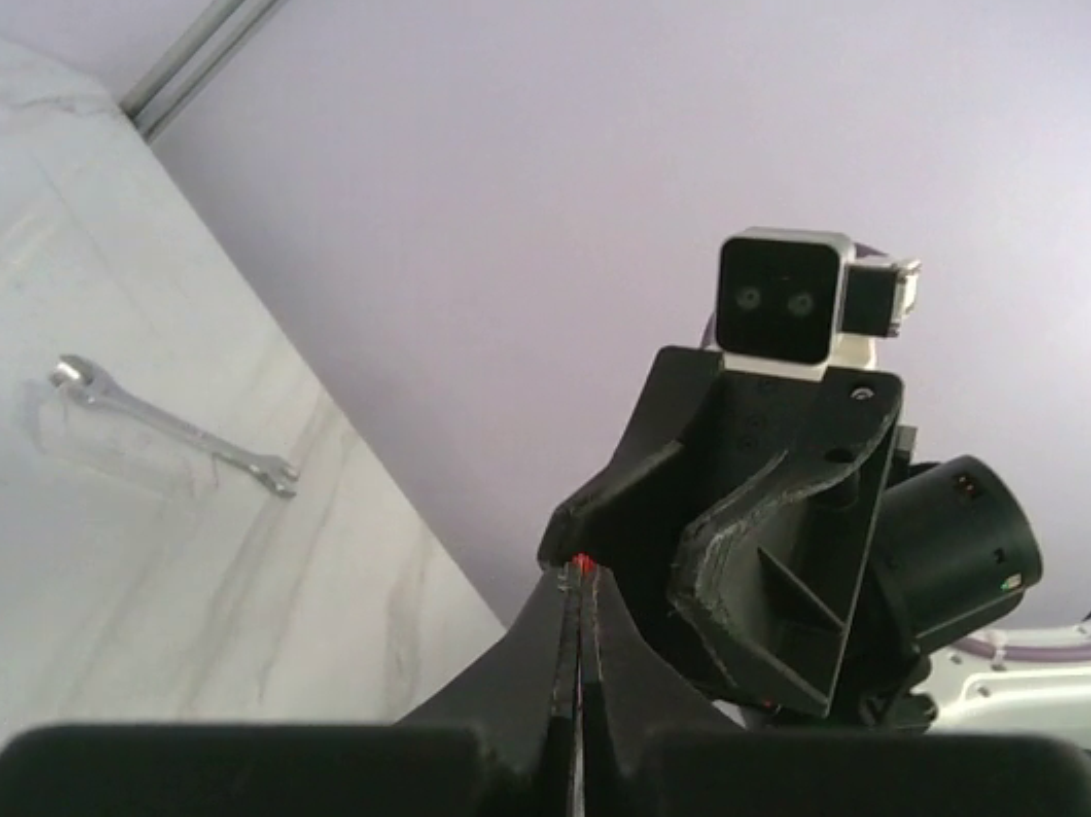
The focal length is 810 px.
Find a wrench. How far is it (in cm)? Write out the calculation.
Position in the image: (75, 375)
Endpoints: (56, 367), (295, 488)
Size in the image = √((295 - 56)² + (488 - 367)²) = 268 px
Real size ≈ 16.5 cm
Distance from the camera = focal length × real size / size in the image = 810 × 16.5 / 268 = 49.9 cm
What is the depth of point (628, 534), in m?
0.195
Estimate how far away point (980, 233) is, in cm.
67.0
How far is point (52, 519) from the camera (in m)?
0.385
